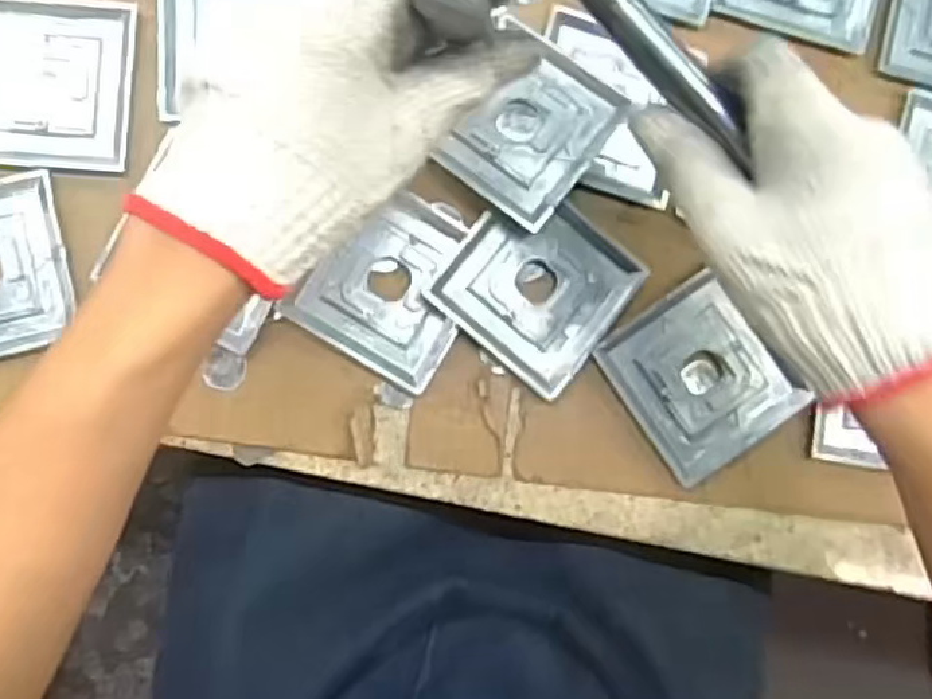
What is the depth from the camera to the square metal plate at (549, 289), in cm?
47.2
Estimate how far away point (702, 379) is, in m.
0.47
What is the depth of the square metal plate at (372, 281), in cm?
47.0
